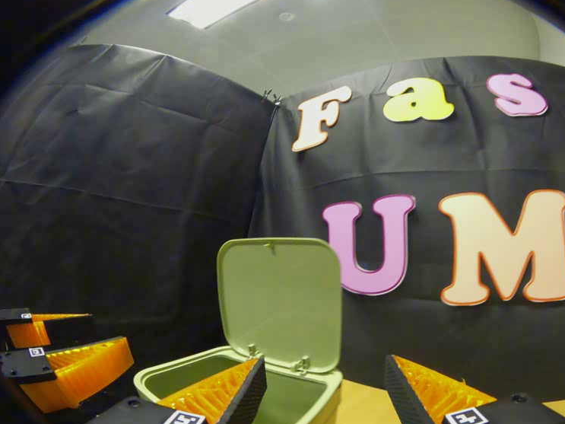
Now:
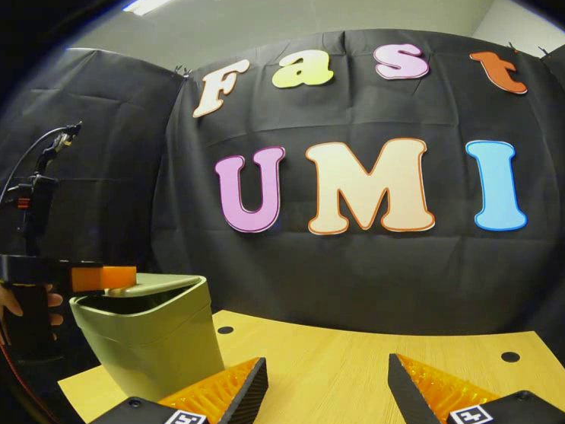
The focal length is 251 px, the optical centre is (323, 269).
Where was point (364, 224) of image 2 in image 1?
[506, 294]
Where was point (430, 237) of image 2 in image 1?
out of view
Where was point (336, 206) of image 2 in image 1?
[476, 272]
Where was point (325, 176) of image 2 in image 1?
[464, 235]
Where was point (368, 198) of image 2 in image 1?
[512, 263]
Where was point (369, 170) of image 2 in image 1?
[513, 229]
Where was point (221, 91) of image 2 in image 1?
[323, 122]
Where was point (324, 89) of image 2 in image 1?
[446, 125]
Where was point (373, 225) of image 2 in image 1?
[515, 295]
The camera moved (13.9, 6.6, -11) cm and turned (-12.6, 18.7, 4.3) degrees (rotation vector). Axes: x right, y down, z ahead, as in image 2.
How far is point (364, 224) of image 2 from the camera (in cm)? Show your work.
Match in image 1: (506, 294)
Lens distortion: too large to triangulate
Depth ≈ 68.9 cm
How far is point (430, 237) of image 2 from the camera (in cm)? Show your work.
Match in image 1: out of view, so can't triangulate
Depth ≈ 64.0 cm
